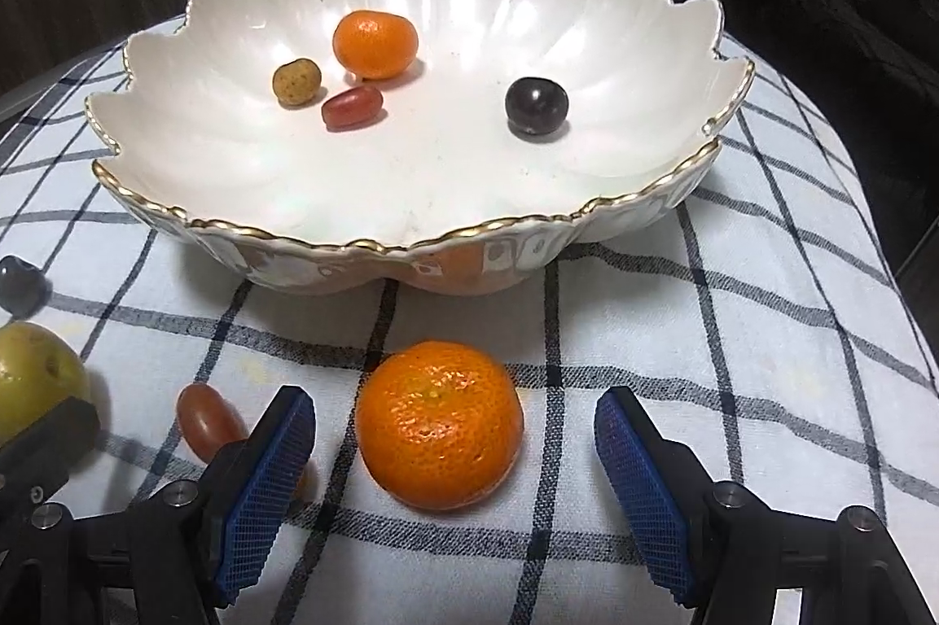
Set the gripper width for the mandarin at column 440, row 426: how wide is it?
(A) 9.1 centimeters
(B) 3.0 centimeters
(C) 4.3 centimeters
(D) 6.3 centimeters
C
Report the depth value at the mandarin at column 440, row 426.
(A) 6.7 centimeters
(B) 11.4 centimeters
B
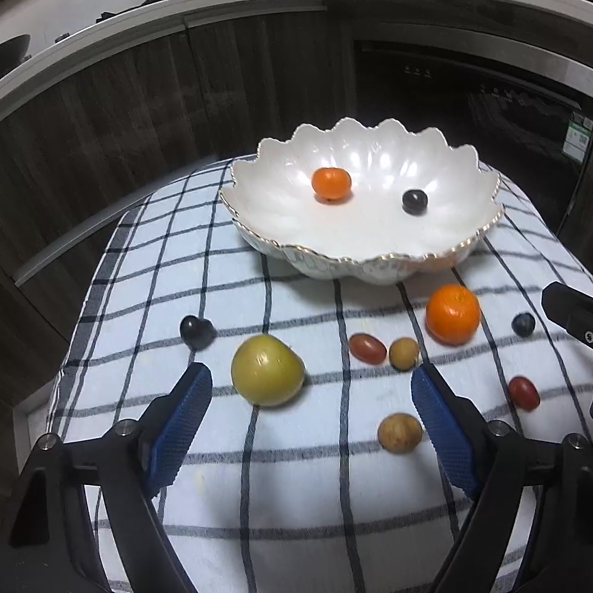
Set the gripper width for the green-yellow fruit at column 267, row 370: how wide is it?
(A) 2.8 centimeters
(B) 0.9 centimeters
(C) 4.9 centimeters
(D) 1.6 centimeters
C
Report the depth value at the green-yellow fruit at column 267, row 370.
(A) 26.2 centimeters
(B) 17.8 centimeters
B
